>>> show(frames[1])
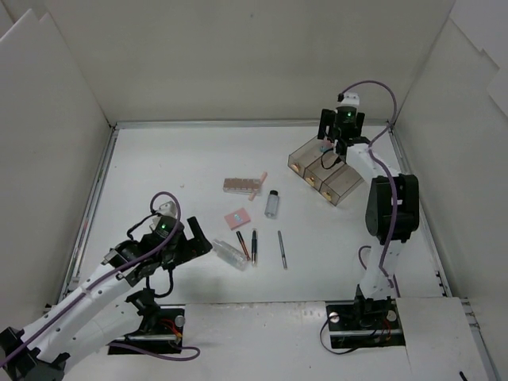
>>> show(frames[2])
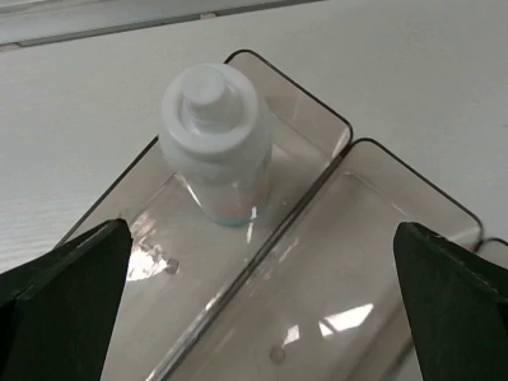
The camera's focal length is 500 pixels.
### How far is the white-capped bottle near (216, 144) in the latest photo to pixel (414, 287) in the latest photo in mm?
Around 76 millimetres.

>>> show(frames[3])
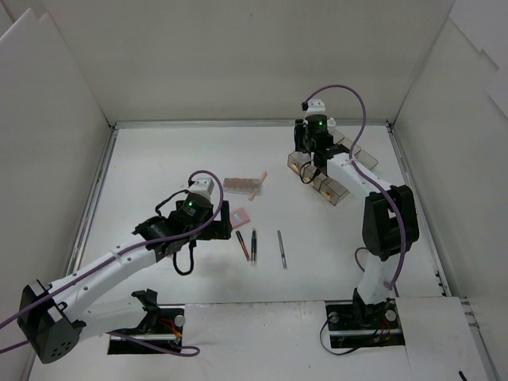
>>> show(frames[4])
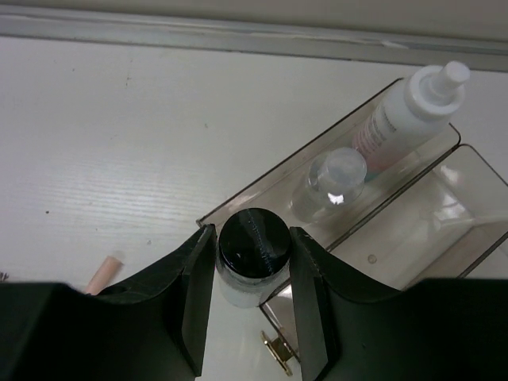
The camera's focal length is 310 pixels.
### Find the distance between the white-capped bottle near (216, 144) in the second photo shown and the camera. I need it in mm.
Roughly 167 millimetres.

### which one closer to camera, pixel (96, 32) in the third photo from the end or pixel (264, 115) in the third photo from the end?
It looks like pixel (264, 115) in the third photo from the end is nearer.

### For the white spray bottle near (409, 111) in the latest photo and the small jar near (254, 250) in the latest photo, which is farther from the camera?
The white spray bottle, by depth.

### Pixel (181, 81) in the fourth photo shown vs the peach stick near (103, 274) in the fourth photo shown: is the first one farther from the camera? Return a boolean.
True

